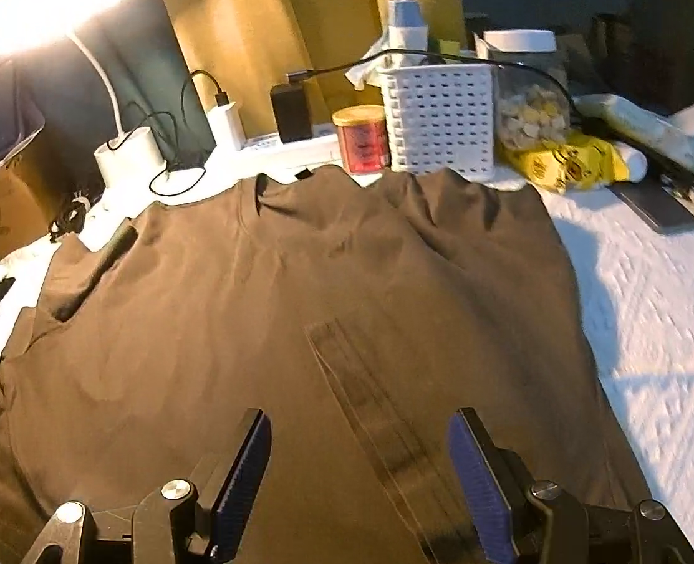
- From where this photo was taken, how far away is pixel (124, 304)?
- about 28.0 centimeters
- From where this photo was taken, how far away is pixel (360, 75)?
- about 35.5 centimeters
- From where this photo was taken, how far away is pixel (282, 186)?
- about 36.2 centimeters
- From where this photo was taken, how far away is pixel (416, 218)?
- about 28.4 centimeters
- From where this photo was taken, how far away is pixel (478, 488)?
- about 7.9 centimeters
- From where this photo was taken, how far away is pixel (343, 519)?
- about 14.1 centimeters
- Can you estimate how far pixel (478, 488) is from pixel (515, 436)?
- about 8.1 centimeters
- Under 8.8 centimeters from the camera, pixel (515, 436)? True or false?
- false
